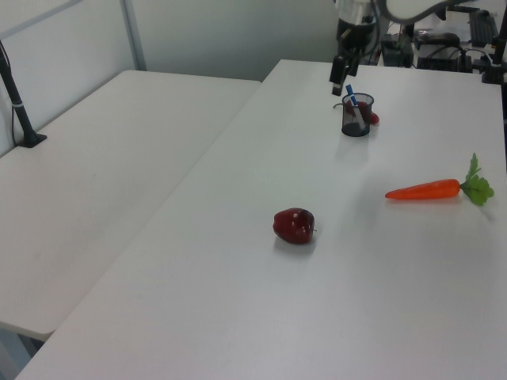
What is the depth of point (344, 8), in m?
0.956
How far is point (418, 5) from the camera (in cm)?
81.6
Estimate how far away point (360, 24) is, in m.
0.975
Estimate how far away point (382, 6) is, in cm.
85.1
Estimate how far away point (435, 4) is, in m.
0.814
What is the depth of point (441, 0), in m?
0.808
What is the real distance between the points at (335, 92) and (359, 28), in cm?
15.1
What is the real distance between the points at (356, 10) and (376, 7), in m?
0.039
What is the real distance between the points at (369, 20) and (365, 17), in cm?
1.1
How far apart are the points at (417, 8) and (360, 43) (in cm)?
19.1
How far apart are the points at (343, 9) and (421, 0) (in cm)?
18.9
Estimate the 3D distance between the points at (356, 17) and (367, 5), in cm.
3.0
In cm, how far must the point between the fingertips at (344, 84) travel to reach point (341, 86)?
5.5
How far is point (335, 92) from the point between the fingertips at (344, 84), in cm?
5.6
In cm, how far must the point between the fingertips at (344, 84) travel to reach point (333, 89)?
5.8
